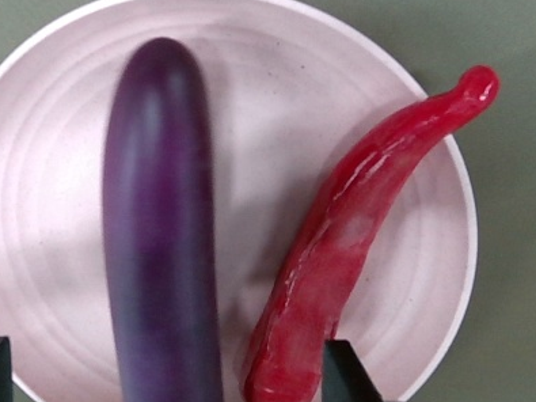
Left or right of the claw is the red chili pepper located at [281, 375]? Right
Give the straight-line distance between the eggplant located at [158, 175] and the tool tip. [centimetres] 5.5 centimetres
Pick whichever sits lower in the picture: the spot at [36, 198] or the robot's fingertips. The robot's fingertips
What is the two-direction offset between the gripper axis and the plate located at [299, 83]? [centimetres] Right: 4.5 centimetres, then up: 8.4 centimetres
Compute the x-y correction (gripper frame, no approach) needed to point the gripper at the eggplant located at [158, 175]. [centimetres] Left: 0.4 centimetres, then up: 5.4 centimetres
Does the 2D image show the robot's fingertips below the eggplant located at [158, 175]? Yes
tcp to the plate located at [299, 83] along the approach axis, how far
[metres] 0.034 metres
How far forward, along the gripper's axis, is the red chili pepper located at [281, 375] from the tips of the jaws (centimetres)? 3.6 centimetres
